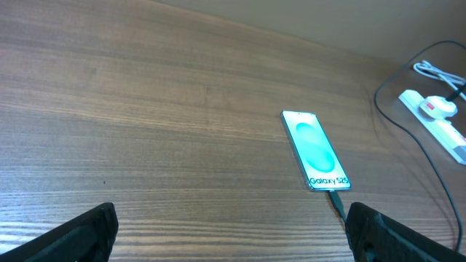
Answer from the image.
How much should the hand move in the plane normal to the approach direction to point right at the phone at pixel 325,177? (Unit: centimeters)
right: 12.8, down: 12.9
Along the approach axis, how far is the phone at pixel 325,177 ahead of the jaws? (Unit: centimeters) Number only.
19.4
